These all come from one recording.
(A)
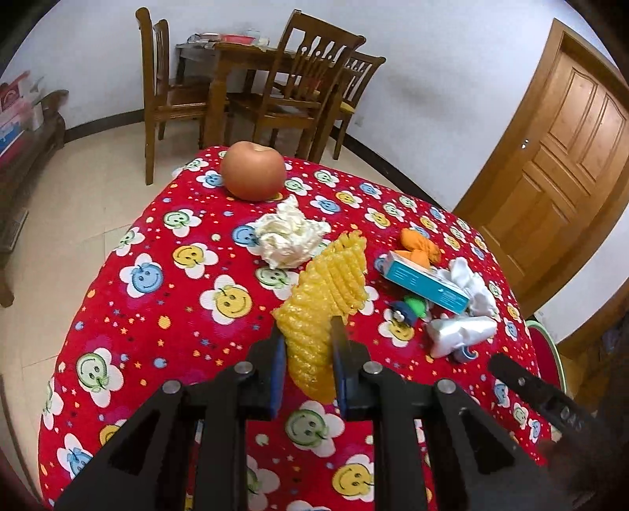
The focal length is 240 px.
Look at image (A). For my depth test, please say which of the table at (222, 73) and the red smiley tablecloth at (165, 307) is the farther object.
the table

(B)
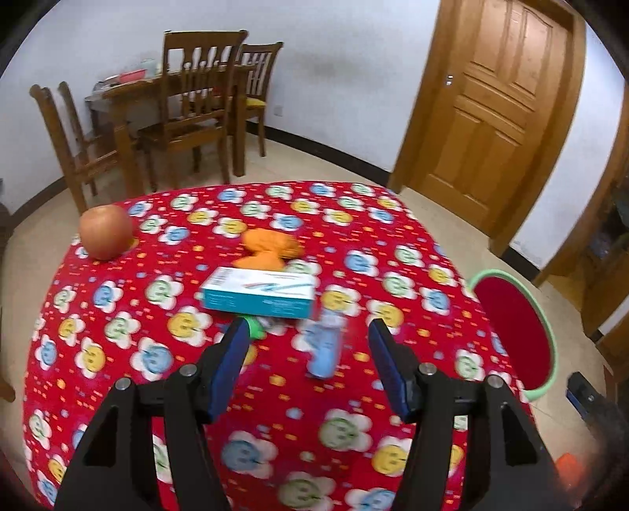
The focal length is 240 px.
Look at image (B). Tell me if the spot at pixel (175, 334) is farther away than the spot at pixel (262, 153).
no

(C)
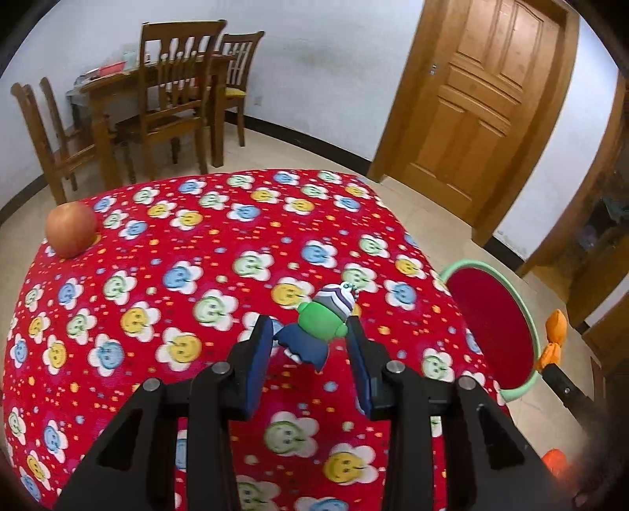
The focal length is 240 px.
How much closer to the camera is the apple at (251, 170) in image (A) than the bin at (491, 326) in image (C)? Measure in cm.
14.3 centimeters

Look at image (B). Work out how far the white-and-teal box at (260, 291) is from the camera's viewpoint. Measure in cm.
18.3 centimeters

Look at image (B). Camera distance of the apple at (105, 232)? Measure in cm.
20.0 centimeters

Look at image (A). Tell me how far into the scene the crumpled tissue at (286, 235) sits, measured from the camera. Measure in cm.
18.6 centimeters

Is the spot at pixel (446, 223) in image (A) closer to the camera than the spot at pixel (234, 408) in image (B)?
no

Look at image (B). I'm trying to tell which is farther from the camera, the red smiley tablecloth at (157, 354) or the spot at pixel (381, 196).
the spot at pixel (381, 196)

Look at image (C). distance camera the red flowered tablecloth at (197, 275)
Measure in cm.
21.4 centimeters

